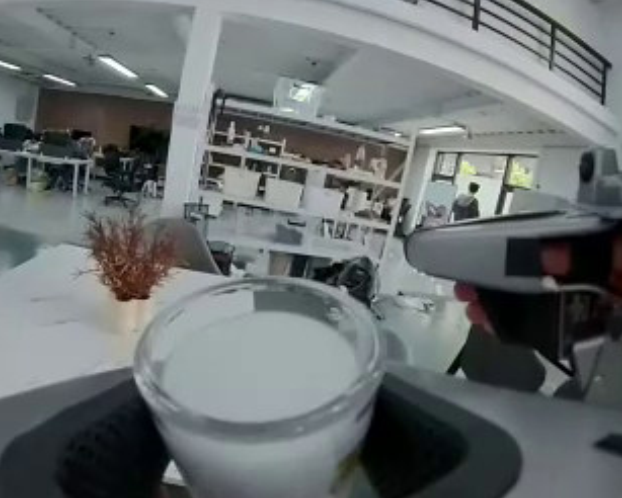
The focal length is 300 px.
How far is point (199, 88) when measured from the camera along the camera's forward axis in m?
2.196

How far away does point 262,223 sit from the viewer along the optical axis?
10.090 ft

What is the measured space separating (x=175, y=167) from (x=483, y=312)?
2.589 m

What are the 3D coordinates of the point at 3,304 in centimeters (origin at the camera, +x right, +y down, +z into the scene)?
(-65.1, 14.7, 46.6)

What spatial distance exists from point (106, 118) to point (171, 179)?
4041mm

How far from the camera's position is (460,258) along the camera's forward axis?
0.155 metres

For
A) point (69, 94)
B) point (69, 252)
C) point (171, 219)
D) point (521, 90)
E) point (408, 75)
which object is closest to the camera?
point (69, 252)

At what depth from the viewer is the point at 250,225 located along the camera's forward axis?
304.4cm

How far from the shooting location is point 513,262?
13.5cm

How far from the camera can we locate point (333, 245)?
3301 millimetres

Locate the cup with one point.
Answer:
(264, 401)

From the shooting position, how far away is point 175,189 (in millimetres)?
2394

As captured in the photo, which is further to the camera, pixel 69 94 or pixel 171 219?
pixel 69 94

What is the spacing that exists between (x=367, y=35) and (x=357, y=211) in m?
1.730

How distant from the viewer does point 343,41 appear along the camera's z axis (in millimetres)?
2463

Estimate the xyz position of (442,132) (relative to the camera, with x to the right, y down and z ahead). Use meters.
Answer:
(2.382, -1.993, 5.084)

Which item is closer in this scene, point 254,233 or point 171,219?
point 171,219

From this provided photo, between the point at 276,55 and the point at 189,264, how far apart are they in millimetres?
3433
